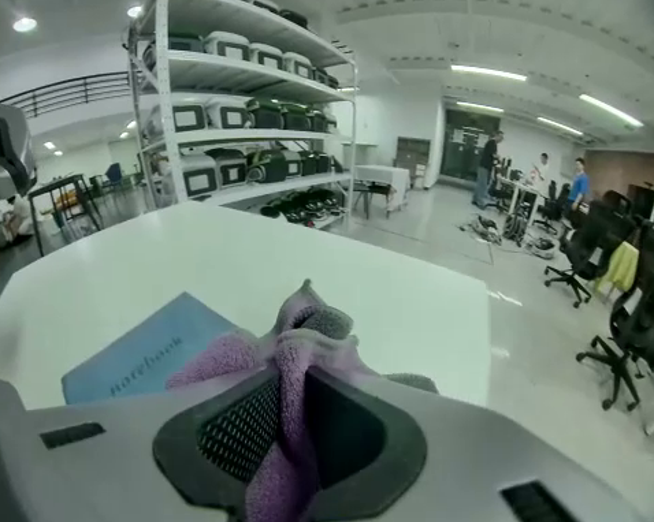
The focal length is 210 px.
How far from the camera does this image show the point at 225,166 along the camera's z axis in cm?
123.4

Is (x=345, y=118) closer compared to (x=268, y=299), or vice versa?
(x=268, y=299)

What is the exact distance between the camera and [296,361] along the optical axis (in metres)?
0.10

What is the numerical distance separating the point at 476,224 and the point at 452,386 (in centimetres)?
346.1

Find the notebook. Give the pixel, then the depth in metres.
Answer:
[141, 354], 0.117 metres

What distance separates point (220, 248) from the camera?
29.3 centimetres

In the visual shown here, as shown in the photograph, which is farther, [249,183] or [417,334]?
[249,183]

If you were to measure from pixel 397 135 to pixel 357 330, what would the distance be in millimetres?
6028

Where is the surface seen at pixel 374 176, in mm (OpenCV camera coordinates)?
(670, -1157, 2770)

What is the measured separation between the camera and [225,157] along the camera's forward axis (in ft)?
4.04

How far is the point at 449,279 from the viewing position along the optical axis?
248mm

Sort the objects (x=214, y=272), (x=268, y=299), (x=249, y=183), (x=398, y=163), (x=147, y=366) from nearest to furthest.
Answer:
(x=147, y=366)
(x=268, y=299)
(x=214, y=272)
(x=249, y=183)
(x=398, y=163)

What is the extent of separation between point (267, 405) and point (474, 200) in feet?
19.13

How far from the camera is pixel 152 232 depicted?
0.35 m

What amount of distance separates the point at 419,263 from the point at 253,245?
24.1cm

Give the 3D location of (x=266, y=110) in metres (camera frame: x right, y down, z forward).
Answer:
(-0.400, -1.087, 1.246)

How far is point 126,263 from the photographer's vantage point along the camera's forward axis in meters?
0.24

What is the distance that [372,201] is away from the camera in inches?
144.51
